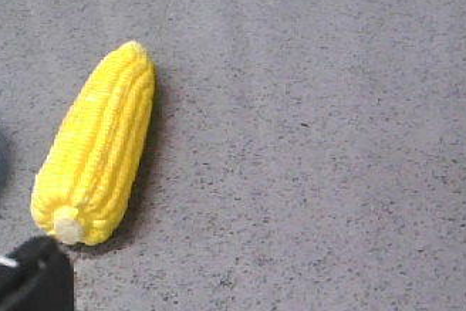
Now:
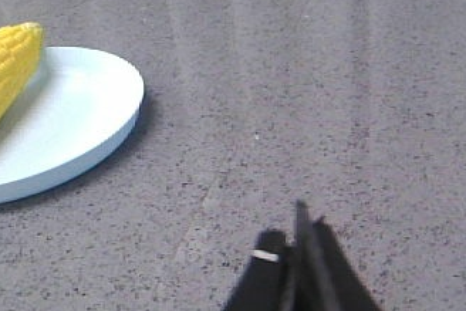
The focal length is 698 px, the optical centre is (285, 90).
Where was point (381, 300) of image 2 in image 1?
out of view
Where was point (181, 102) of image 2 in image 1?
[43, 139]
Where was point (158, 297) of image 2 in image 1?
out of view
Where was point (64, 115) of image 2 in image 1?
out of view
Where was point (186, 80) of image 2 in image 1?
[47, 109]
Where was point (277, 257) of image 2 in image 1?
on the gripper
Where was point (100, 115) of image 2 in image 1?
out of view
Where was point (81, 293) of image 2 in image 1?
out of view
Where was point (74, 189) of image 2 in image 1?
out of view
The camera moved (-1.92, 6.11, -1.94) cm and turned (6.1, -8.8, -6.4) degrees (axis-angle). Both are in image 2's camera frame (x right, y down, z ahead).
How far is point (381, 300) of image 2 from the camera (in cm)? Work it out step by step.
Same point in image 1: out of view, so can't triangulate
Estimated depth: about 32.9 cm
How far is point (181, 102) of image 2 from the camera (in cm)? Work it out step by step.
Same point in image 1: (43, 139)
Lens distortion: small
Corrected for the turn = (43, 139) rotated by (-6.1, 8.8, 6.4) degrees = (148, 190)
Shift in y = 190 - 102 = 88 px
Pixels from centre = 190 - 90 = 100 px
Depth = (focal length * move down - pixels from centre * move ahead) / shift = (698 * 6.11 - 100 * (-1.94)) / 88 = (4264.78 - (-194)) / 88 = 4458.78 / 88 = 50.7 cm
